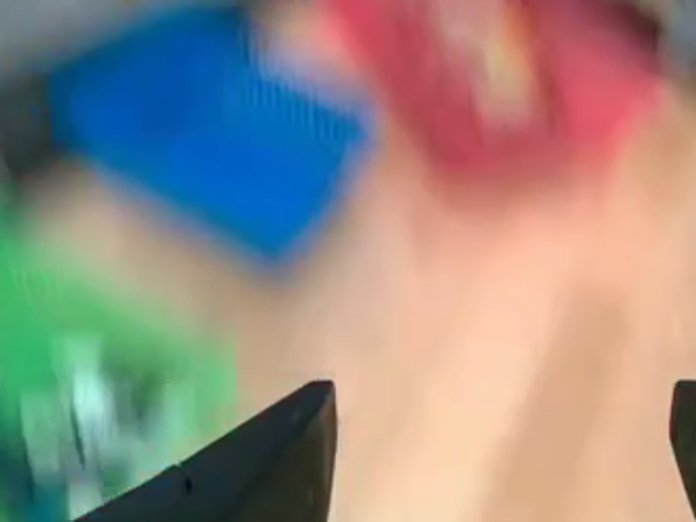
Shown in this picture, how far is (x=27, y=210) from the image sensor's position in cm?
41.8

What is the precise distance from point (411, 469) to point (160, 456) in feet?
0.408

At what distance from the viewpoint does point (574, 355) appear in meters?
0.405

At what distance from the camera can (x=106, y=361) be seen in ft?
1.157

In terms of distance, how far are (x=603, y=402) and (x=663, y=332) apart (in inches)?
3.04

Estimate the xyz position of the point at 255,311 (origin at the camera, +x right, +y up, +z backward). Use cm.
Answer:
(-5.2, -3.0, -39.8)

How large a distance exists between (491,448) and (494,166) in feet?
0.576

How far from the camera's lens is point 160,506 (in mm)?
68

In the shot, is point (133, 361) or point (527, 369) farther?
point (527, 369)

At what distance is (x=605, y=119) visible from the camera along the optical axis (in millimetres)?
521

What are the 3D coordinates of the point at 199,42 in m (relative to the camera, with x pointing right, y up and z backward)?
(-0.090, 0.135, -0.438)

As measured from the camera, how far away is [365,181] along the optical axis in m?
0.470

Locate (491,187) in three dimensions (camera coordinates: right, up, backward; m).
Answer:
(0.105, 0.053, -0.479)

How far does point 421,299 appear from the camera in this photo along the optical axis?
41.7cm

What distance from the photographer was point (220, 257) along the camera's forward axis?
417mm

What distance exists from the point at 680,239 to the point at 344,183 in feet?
0.830

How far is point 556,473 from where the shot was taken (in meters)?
0.357

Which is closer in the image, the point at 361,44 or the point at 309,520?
the point at 309,520

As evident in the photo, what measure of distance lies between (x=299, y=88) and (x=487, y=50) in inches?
6.72

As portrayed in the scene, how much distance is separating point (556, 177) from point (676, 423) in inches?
16.68

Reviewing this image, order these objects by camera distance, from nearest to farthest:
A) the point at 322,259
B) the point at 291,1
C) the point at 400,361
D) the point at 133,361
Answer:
the point at 133,361
the point at 400,361
the point at 322,259
the point at 291,1

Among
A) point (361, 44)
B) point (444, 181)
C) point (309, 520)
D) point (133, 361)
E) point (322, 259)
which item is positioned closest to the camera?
point (309, 520)

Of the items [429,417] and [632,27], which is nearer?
[429,417]
